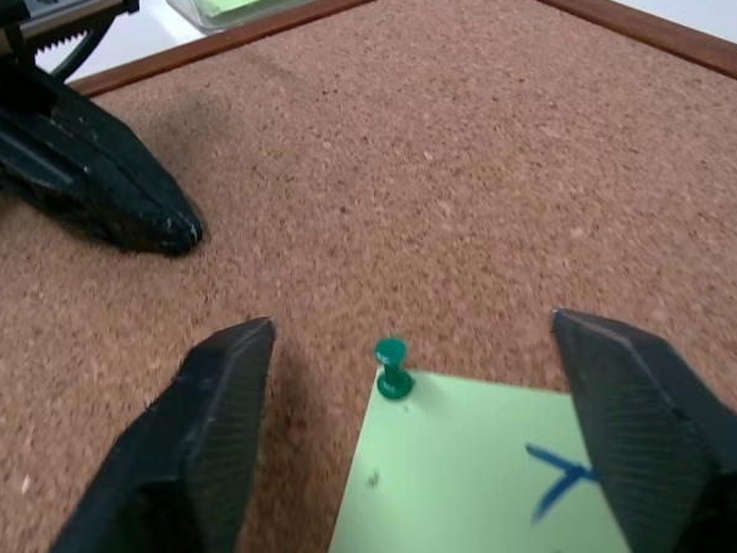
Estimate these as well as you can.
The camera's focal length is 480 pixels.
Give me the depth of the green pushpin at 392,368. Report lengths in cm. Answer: Approximately 9.7 cm.
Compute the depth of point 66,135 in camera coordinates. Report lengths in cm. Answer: Approximately 13.2 cm.
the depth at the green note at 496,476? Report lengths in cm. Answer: Approximately 8.9 cm.
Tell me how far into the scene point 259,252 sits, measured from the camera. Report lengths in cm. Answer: Approximately 13.5 cm.
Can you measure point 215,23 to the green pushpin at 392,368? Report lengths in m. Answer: Approximately 0.246 m.
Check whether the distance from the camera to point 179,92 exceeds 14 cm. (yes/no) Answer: Yes.
